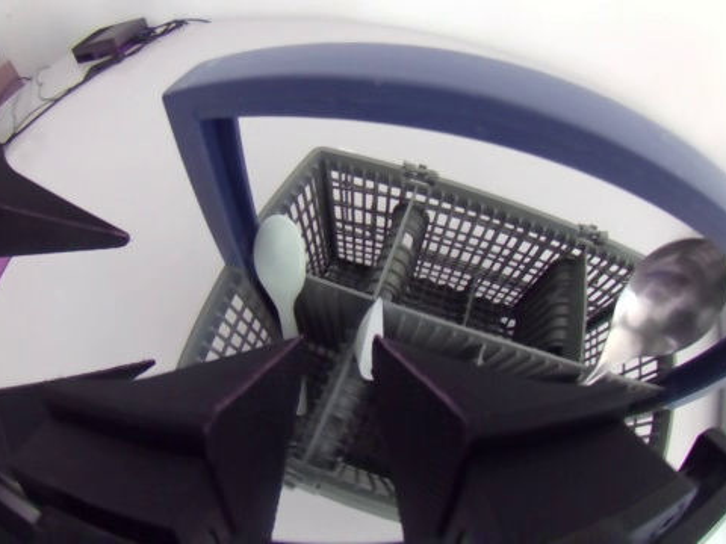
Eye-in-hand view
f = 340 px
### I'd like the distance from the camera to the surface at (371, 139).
About 35.3 cm from the camera.

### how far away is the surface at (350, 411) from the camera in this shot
I'd say 13.5 cm.

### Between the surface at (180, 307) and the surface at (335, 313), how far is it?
My estimate is 16.9 cm.

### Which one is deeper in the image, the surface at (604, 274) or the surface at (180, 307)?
Farther: the surface at (180, 307)

